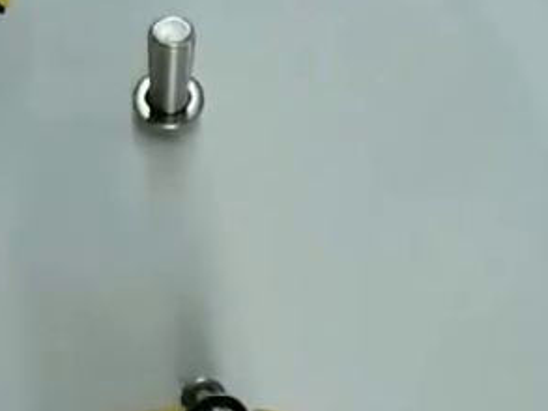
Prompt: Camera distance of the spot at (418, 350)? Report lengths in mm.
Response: ~199 mm

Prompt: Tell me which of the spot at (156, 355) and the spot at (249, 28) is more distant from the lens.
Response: The spot at (249, 28)

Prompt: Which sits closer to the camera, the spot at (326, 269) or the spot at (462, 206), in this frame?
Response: The spot at (326, 269)

